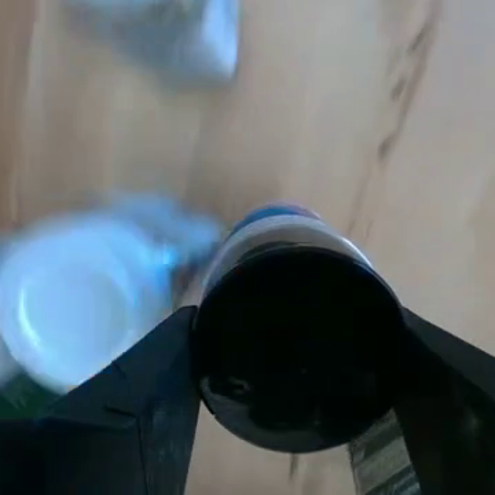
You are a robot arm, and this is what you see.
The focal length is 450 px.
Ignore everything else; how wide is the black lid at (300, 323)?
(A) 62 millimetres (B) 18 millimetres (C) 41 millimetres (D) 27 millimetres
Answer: (C)
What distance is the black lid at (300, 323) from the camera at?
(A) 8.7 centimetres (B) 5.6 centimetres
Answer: (A)
